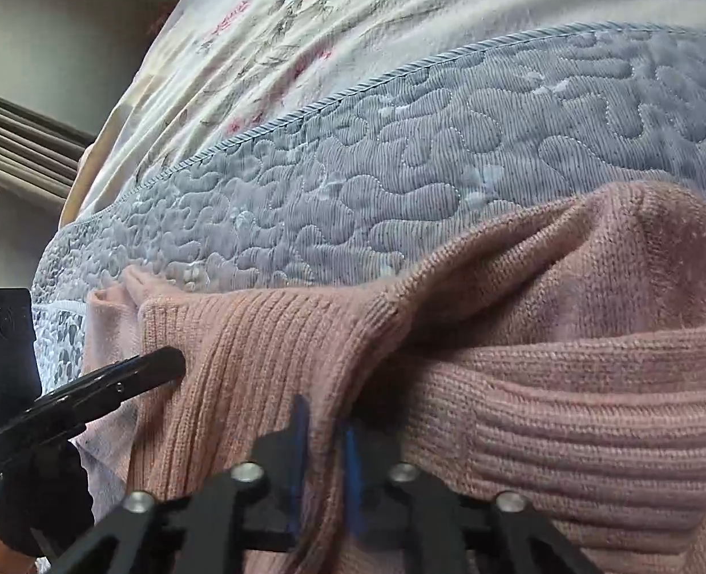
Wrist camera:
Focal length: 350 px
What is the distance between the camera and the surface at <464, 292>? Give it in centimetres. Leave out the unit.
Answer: 10.9
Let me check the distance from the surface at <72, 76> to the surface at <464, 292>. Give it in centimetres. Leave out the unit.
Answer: 171.5
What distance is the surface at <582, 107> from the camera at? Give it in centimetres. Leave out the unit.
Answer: 11.4
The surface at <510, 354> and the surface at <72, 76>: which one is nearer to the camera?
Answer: surface at <510, 354>
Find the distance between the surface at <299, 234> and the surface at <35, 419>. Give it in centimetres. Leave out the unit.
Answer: 17.4
